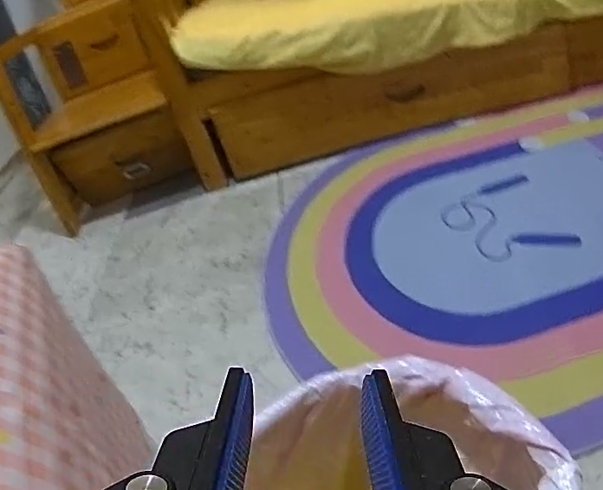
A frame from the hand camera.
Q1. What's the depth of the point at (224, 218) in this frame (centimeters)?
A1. 125.5

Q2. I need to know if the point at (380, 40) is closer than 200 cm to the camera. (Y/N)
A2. Y.

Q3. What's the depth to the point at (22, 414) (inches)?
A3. 12.4

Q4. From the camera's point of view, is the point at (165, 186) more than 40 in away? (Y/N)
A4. Y.

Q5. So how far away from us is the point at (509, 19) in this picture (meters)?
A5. 1.149

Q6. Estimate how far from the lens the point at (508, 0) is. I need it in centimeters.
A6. 112.6

